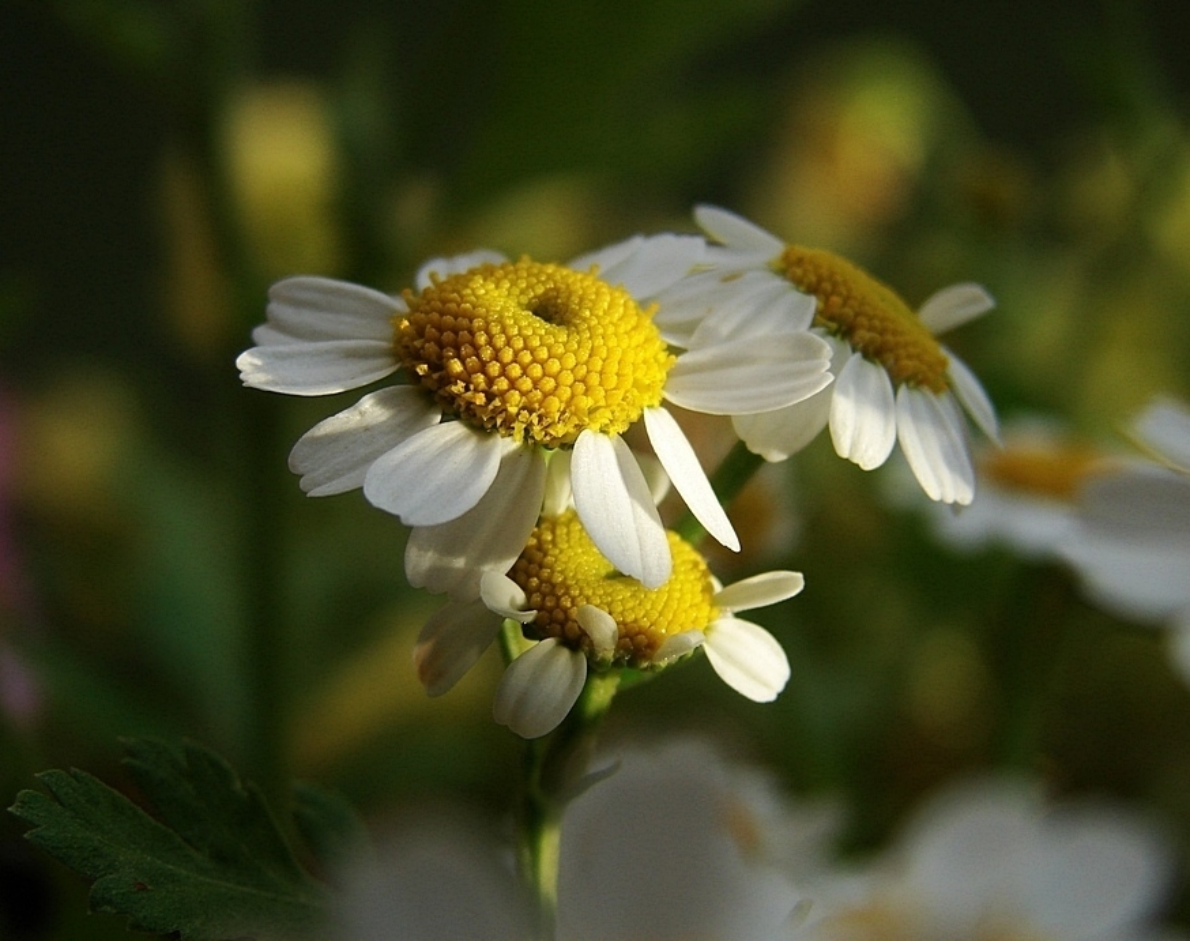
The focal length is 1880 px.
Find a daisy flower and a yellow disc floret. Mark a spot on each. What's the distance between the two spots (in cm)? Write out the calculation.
Daisy flower: pixel (515, 398), depth ≈ 5.7 cm
Yellow disc floret: pixel (534, 352), depth ≈ 5.8 cm
Offset in the image plane ≈ 0.2 cm
Depth offset = 5.8 - 5.7 = 0.1 cm
Distance = sqrt(offset in the image plane^2 + depth offset^2) = sqrt(0.2^2 + 0.1^2) = 0.2 cm
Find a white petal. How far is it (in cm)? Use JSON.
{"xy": [316, 367], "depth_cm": 5.8}
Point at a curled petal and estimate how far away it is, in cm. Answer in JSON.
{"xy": [618, 508], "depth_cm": 5.5}
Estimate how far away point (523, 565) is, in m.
0.057
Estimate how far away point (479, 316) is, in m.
0.058
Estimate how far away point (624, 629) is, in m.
0.055
